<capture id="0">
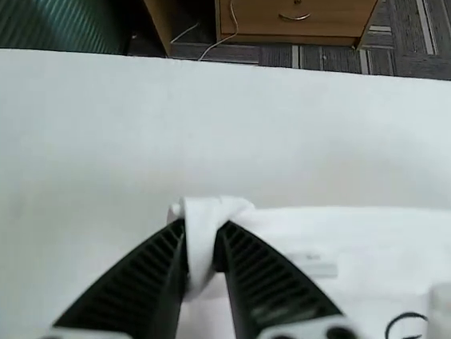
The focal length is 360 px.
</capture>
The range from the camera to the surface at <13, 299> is 26.9 centimetres.
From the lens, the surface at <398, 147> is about 32.0 centimetres away.
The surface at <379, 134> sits 32.6 centimetres from the camera.
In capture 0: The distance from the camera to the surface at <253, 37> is 134.2 centimetres.
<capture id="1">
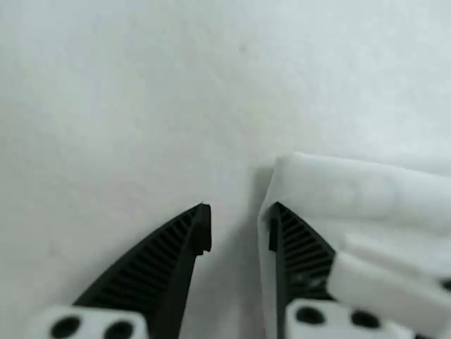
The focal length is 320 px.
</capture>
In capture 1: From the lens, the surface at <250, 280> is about 13.7 centimetres away.
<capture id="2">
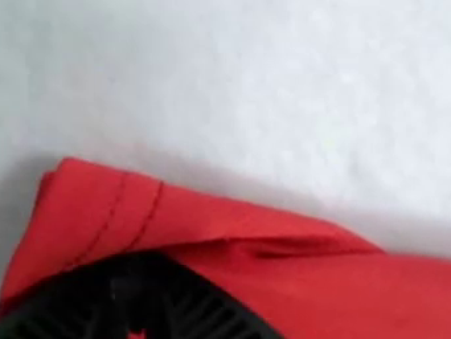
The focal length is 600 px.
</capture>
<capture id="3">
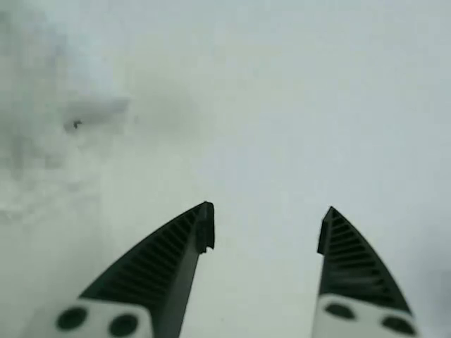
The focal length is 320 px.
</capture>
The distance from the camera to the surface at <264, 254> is 21.7 centimetres.
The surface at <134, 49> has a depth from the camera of 17.5 centimetres.
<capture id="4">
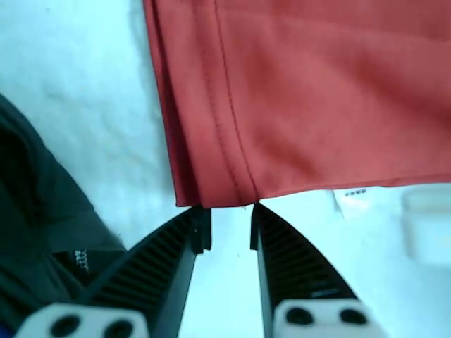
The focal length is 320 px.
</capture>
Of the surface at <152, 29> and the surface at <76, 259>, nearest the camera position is the surface at <152, 29>.
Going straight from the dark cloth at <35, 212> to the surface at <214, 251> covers 7.4 centimetres.
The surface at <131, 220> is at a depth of 14.1 centimetres.
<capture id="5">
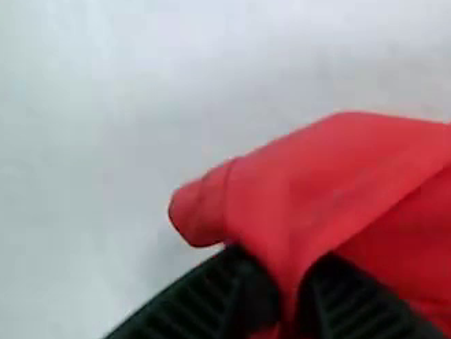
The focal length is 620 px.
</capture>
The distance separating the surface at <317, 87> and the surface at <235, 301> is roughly 9.8 centimetres.
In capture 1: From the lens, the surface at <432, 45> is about 15.2 centimetres away.
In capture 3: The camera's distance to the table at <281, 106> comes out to 19.8 centimetres.
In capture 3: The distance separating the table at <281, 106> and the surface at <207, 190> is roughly 7.1 centimetres.
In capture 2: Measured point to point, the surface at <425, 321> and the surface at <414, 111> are 5.3 centimetres apart.
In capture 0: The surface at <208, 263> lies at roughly 12.8 centimetres from the camera.
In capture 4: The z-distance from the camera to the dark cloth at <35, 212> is 11.7 centimetres.
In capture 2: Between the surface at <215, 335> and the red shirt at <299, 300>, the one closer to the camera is the surface at <215, 335>.
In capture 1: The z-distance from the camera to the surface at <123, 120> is 12.9 centimetres.
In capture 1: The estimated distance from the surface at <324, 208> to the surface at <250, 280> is 4.4 centimetres.
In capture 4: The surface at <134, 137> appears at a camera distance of 12.7 centimetres.
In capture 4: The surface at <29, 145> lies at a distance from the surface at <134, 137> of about 3.6 centimetres.
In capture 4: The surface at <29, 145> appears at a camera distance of 11.0 centimetres.
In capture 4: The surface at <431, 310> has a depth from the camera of 15.8 centimetres.
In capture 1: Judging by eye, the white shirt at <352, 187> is 13.9 centimetres from the camera.
